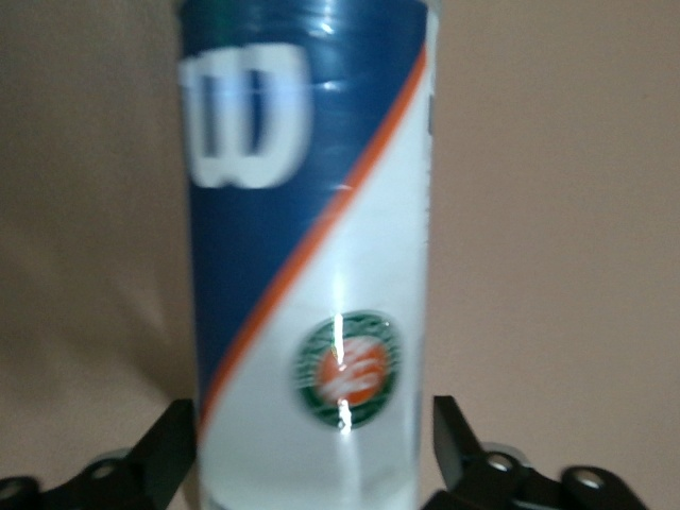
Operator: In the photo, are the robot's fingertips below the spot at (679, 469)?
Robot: No
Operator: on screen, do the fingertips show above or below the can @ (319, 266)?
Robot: Below
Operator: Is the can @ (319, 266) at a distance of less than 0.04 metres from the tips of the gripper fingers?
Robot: No
